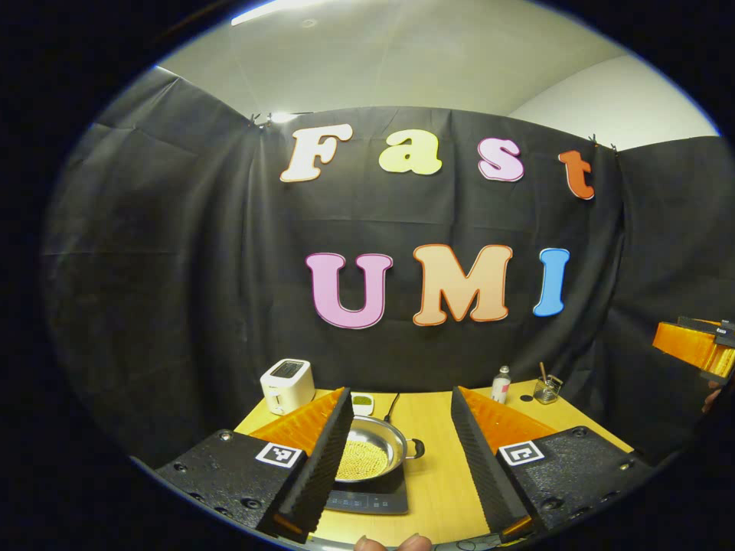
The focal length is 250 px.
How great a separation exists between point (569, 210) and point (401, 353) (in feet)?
2.876

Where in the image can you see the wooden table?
(439, 466)

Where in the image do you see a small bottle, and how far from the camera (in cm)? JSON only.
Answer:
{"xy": [500, 384], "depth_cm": 60.3}

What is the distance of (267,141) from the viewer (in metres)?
0.860

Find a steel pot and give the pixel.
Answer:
[370, 453]

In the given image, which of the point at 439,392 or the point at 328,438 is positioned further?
the point at 439,392

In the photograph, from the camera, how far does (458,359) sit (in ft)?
2.561

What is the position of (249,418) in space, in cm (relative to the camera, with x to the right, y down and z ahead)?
(-39.5, 50.2, 58.4)

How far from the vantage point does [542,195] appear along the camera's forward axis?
26.73 inches

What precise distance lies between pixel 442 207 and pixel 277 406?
88.0 centimetres

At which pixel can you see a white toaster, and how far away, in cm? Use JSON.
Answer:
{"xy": [288, 386], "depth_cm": 61.6}

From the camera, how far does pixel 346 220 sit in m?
0.805

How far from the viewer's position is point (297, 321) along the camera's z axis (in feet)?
2.788

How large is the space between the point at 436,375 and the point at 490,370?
210mm

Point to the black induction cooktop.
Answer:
(370, 502)

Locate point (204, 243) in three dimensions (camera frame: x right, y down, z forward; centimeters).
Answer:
(-59.2, -13.0, 73.5)

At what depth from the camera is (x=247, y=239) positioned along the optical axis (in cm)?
86.2

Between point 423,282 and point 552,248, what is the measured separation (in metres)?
0.501

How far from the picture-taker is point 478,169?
0.717 meters

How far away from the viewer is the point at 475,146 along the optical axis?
2.339 ft

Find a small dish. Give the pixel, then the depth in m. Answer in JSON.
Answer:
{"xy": [361, 401], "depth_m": 0.741}

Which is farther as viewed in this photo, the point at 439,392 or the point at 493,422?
the point at 439,392
